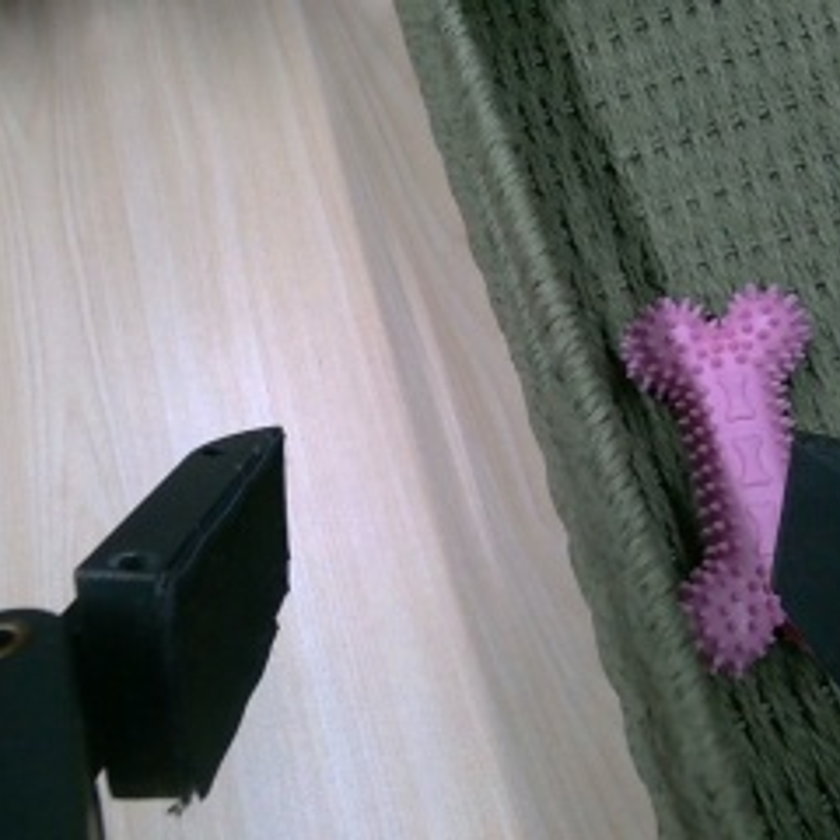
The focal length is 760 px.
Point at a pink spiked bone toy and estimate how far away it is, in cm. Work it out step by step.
Location: (712, 365)
Endpoints: (717, 320), (717, 670)
Apparent size = 670 − 320 = 350 px
Physical size ≈ 10.5 cm
Distance from the camera = focal length × physical size / apparent size = 760 × 10.5 / 350 = 22.8 cm
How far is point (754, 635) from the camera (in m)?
0.210
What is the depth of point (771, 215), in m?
0.277
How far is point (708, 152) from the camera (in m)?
0.287
